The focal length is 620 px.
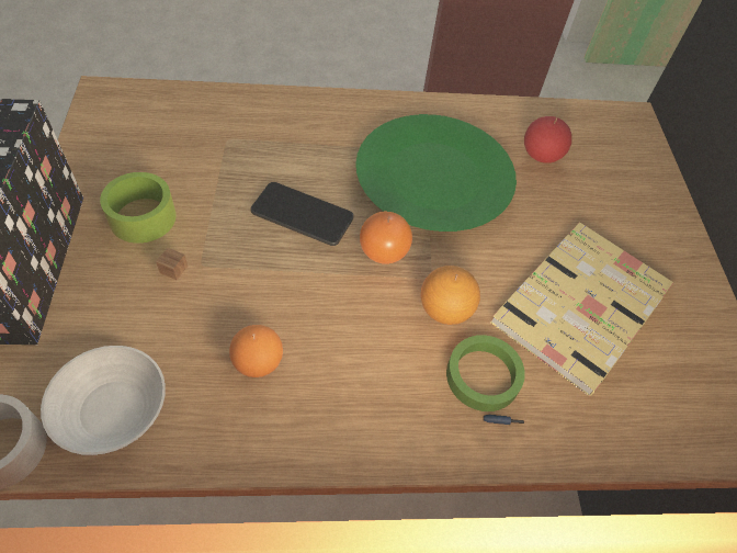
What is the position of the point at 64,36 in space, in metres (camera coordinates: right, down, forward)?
(-1.131, -0.892, 2.336)

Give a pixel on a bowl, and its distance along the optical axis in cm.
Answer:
[102, 399], 76.5 cm

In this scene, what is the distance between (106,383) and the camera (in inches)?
30.59

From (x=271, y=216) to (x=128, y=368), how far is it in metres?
0.303

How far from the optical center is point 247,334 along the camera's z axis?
2.519ft

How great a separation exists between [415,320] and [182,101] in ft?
1.899

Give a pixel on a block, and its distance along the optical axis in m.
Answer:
(171, 263), 0.858 m

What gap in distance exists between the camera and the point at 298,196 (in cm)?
97.1

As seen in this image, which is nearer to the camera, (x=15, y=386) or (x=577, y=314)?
(x=15, y=386)

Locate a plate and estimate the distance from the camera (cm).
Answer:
[435,172], 102.9 cm

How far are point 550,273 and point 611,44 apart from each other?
189.8 centimetres

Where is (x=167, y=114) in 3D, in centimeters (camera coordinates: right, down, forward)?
(-34.2, -27.6, 106.7)

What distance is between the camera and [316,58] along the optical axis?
7.794ft

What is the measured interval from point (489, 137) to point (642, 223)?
0.289 meters

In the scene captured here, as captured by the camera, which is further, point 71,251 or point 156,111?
point 156,111

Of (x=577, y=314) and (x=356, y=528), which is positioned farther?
(x=577, y=314)

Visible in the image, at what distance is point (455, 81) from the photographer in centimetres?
209.6

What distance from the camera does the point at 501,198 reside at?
991 mm

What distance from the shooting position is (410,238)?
88.7 centimetres

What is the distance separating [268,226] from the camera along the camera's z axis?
3.094 feet
